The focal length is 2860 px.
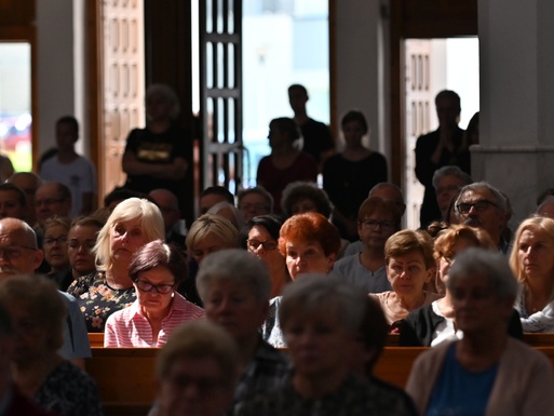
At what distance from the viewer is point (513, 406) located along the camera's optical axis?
27.4 feet

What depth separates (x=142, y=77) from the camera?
3147 cm

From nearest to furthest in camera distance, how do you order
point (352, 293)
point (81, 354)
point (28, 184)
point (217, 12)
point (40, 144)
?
point (352, 293) → point (81, 354) → point (28, 184) → point (217, 12) → point (40, 144)

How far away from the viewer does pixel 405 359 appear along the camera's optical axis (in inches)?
423

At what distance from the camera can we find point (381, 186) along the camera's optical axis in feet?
55.5

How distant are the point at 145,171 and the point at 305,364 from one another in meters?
12.8

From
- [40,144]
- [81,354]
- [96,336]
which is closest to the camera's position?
[81,354]

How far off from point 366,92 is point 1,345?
834 inches

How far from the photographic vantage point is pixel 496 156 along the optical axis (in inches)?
702

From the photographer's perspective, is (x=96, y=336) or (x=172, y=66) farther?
(x=172, y=66)

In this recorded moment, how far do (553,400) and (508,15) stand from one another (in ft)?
31.6

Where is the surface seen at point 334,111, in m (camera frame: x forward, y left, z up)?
(28.36, -0.57, 0.95)

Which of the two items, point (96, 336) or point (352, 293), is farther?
point (96, 336)

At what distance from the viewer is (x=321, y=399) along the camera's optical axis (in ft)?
24.2

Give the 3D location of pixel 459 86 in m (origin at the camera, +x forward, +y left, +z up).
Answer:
(37.24, -2.38, 1.58)

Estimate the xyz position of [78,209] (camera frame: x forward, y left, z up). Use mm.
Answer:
(22355, 1554, -8)

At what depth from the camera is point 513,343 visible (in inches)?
336

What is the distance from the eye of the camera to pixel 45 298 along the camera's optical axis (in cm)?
857

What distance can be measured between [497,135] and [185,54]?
3.84 m

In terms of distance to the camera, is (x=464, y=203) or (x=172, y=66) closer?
(x=464, y=203)

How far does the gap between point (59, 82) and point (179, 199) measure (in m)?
8.17

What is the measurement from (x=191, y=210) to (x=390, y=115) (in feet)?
24.8

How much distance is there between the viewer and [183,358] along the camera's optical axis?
681cm
